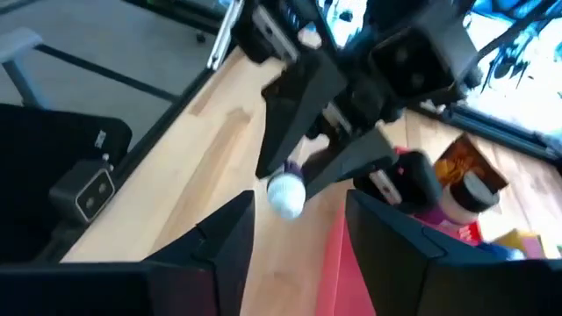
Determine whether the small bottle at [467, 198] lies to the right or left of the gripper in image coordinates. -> right
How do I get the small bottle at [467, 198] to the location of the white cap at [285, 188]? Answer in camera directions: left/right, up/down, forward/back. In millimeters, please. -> left by 204 / up by 33 / back by 189
